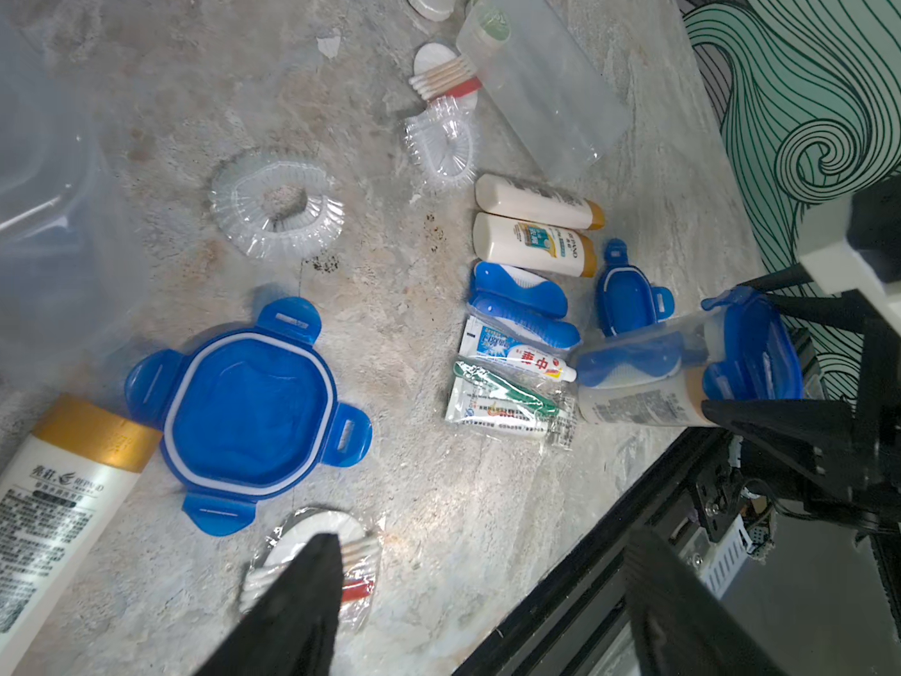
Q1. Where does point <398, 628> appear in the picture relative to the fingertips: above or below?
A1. Below.

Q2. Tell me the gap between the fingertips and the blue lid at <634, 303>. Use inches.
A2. 15 inches.

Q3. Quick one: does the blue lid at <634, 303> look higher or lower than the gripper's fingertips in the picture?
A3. Higher.

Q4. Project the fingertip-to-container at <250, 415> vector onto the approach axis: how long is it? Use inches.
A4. 5 inches.

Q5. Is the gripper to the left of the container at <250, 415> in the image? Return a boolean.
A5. False

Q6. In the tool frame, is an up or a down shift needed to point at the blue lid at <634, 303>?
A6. Down.

